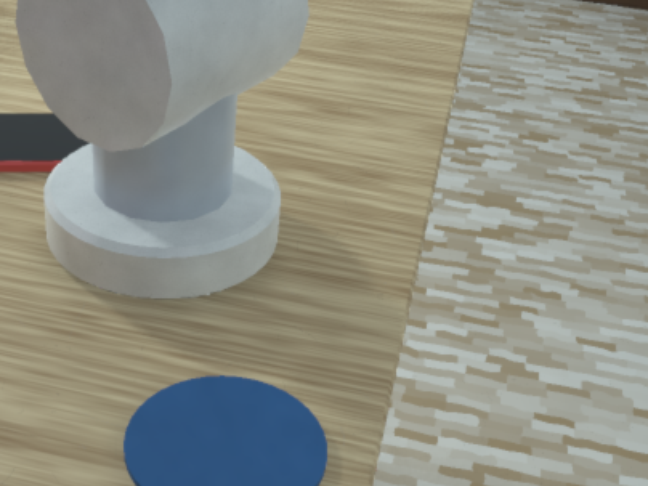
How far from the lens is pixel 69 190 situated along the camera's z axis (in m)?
0.608

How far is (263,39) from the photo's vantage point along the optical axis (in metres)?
0.557

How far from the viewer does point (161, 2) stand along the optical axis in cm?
49.7

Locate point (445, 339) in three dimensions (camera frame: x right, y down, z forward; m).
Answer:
(0.192, 0.154, 1.743)

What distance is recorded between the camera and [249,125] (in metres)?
0.765

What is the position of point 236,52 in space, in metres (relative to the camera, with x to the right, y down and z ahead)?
(-0.044, -0.095, 0.540)

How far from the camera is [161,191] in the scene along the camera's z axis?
57.8cm

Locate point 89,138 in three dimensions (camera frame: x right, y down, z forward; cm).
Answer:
(-12.2, -5.4, 55.4)

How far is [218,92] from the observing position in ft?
1.798

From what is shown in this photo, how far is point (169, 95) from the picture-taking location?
0.508 m

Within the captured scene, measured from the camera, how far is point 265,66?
576 mm

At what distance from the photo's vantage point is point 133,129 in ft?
1.744
